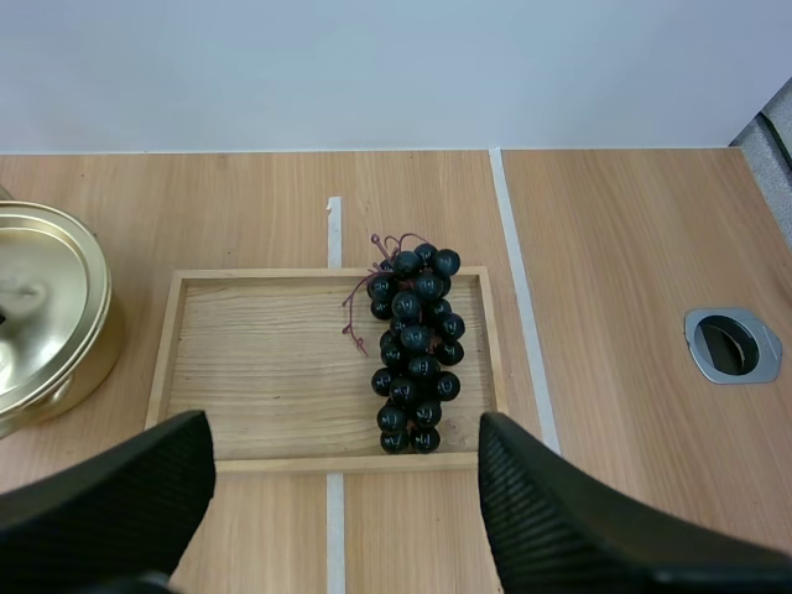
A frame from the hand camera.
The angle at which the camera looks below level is 64°.
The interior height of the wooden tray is 1.5 centimeters.
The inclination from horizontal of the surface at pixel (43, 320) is 9°.
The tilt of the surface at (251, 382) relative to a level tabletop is 0°.
